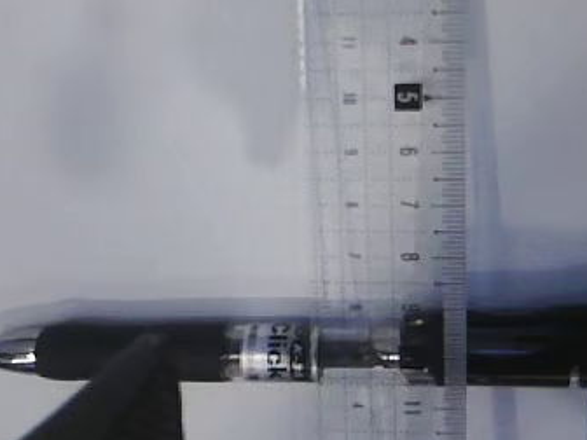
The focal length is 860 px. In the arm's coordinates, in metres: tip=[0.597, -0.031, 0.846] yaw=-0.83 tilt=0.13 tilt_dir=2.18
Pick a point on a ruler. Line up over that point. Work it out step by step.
Ruler: at (381, 138)
Spot straight below the gripper: (406, 218)
Gap right in the picture ≈ -0.006 m
Gap up in the picture ≈ 0.015 m
Picture right, in the arm's axes = (cos(yaw), sin(yaw)) = (cos(-0.83), sin(-0.83)) = (0.675, -0.738)
Picture up, in the arm's axes = (-sin(yaw), cos(yaw)) = (0.738, 0.675)
Move = gap right · picture right + gap up · picture up = -0.006 · (0.675, -0.738) + 0.015 · (0.738, 0.675) = (0.007, 0.015) m
New position = tip + move = (0.597, -0.031) + (0.007, 0.015) = (0.604, -0.016) m
Distance to move = √(0.007² + 0.015²) = 0.017 m
Lined up to begin with (within 0.02 m)? 0.017 < 0.02, so yes
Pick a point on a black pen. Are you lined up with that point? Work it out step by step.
Black pen: at (336, 348)
Spot straight below the gripper: (406, 218)
Gap right in the picture ≈ -0.014 m
Gap up in the picture ≈ -0.028 m
Picture right, in the arm's axes = (cos(yaw), sin(yaw)) = (cos(-0.83), sin(-0.83)) = (0.675, -0.738)
Picture up, in the arm's axes = (-sin(yaw), cos(yaw)) = (0.738, 0.675)
Move = gap right · picture right + gap up · picture up = -0.014 · (0.675, -0.738) + (-0.028) · (0.738, 0.675) = (-0.030, -0.009) m
New position = tip + move = (0.597, -0.031) + (-0.030, -0.009) = (0.567, -0.040) m
Distance to move = √((-0.030)² + (-0.009)²) = 0.031 m
Lined up (within 0.02 m)? 0.031 ≥ 0.02, so no
